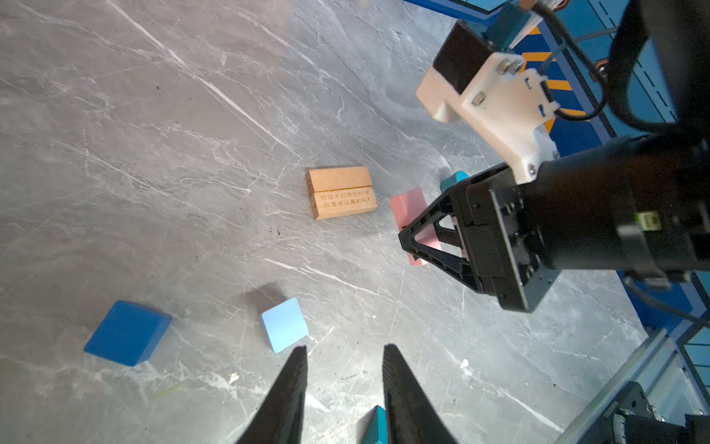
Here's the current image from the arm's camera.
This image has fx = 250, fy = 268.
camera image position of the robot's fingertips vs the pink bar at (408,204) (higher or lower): Lower
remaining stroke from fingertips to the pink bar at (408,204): 140 millimeters
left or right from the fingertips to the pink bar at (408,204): Right
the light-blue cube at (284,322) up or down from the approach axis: Down
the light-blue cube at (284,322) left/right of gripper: Left
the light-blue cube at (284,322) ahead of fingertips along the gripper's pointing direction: 81 millimeters
